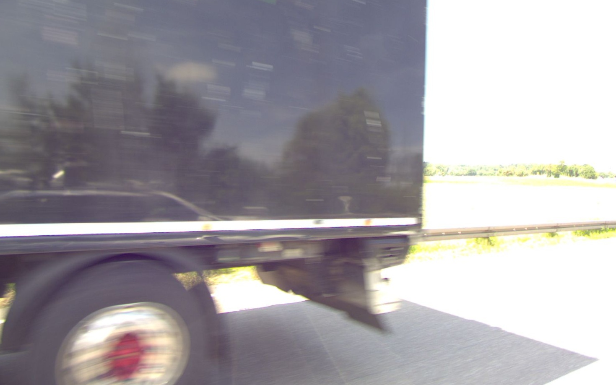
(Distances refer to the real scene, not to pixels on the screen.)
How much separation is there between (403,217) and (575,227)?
47.5 feet

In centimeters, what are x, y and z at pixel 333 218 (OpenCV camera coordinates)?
(18, 19, 308)

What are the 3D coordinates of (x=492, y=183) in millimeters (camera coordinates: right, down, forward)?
(1745, -82, 4018)

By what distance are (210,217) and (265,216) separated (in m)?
0.38

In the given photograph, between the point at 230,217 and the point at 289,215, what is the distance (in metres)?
0.46

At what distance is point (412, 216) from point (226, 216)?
1.74m

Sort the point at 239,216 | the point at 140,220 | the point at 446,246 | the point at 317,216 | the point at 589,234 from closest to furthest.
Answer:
the point at 140,220 → the point at 239,216 → the point at 317,216 → the point at 446,246 → the point at 589,234

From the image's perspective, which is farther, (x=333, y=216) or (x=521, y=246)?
(x=521, y=246)

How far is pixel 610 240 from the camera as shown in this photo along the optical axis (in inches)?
520

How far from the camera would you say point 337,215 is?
10.2 feet

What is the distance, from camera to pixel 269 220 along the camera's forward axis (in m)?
2.75

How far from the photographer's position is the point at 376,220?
11.1ft

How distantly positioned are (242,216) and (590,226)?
17110 millimetres

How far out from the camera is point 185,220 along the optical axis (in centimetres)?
242

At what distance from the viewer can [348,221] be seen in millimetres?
3157

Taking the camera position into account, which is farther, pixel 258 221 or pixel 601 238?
pixel 601 238

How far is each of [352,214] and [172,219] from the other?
1.39 meters

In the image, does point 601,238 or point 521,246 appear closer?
point 521,246

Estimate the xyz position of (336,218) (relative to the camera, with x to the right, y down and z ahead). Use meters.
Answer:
(0.21, 0.19, 3.10)

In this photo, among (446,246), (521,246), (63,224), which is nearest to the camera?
(63,224)

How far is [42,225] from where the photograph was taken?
1.93 metres

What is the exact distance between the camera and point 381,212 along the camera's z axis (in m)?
3.21

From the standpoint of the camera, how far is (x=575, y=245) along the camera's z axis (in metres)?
12.0
